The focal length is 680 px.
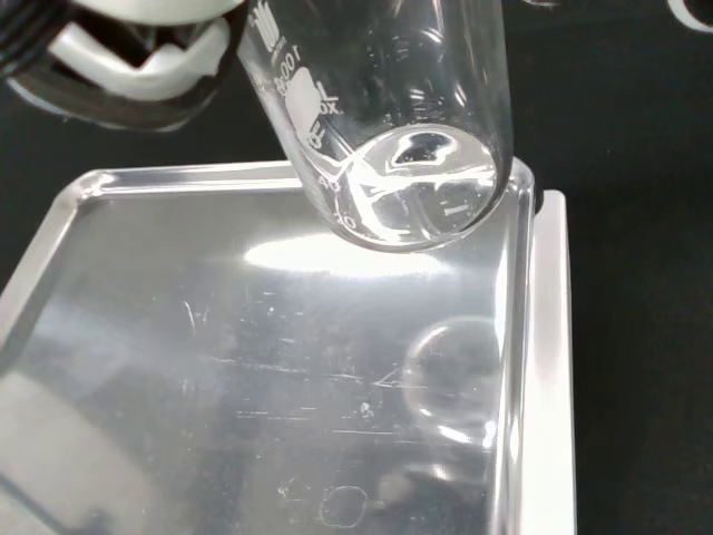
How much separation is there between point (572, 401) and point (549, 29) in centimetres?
17.4

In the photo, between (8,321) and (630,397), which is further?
(8,321)

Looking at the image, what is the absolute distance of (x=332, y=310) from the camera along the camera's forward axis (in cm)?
21.7

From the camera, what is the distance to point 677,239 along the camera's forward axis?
0.227 metres

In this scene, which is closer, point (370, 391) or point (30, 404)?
point (370, 391)

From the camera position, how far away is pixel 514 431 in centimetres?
18.2

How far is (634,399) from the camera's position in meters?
0.201

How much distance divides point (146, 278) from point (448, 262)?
109 mm

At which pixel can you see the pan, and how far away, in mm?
(280, 369), 210 mm

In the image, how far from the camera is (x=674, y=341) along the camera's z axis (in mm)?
208

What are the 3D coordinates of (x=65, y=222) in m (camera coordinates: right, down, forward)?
(-0.117, -0.018, 0.272)

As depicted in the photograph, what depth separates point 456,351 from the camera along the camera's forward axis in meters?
0.198

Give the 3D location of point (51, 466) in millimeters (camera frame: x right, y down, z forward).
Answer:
(-94, 61, 210)

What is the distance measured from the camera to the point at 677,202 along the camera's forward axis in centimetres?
23.5

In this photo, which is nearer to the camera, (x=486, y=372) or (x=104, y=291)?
(x=486, y=372)

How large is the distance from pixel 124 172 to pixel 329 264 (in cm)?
10.4

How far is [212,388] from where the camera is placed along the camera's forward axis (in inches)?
8.34

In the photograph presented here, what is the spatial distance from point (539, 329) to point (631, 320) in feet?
0.096
